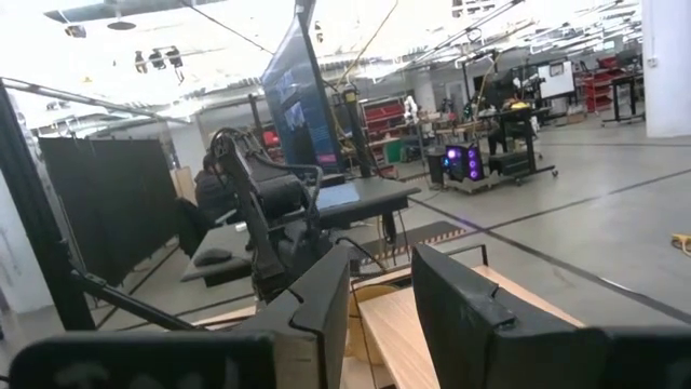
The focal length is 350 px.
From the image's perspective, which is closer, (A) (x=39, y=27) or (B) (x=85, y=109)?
(A) (x=39, y=27)

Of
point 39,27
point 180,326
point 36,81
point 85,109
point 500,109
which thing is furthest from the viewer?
point 500,109

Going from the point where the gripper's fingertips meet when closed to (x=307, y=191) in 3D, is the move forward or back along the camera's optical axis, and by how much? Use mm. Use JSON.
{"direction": "forward", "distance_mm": 418}

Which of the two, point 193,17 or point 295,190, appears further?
point 193,17

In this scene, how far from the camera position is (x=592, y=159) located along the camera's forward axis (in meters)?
4.77

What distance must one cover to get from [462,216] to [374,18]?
112.37 inches

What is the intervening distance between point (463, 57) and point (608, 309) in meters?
4.04

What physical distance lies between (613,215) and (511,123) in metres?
1.95

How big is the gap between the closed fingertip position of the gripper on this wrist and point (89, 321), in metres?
0.76

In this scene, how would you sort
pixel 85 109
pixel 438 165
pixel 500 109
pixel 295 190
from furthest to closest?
pixel 438 165 → pixel 500 109 → pixel 85 109 → pixel 295 190

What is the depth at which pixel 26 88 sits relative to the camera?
12.137 feet

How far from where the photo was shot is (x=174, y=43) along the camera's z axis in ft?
13.79

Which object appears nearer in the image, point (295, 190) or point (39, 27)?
point (295, 190)

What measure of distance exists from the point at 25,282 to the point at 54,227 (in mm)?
3852

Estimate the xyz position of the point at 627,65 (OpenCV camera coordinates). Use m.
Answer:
(4.332, -1.996, 5.308)

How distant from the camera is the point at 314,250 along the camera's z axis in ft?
1.57

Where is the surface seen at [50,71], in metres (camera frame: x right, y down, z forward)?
(-3.227, -1.347, 3.774)

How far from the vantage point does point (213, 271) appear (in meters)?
1.02

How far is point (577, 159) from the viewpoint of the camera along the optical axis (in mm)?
4949

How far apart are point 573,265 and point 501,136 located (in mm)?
2723

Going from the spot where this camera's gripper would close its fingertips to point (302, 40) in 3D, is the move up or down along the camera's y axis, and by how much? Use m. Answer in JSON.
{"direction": "up", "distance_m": 0.439}

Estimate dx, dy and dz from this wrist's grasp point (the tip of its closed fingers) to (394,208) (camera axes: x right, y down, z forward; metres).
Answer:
(0.150, 0.023, 1.047)

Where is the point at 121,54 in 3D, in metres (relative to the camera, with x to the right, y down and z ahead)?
(-2.674, -1.677, 4.123)

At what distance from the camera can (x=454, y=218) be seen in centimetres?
371.7

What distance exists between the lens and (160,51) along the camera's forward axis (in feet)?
13.77

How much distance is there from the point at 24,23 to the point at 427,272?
4536 millimetres

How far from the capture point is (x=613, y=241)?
2.57 meters
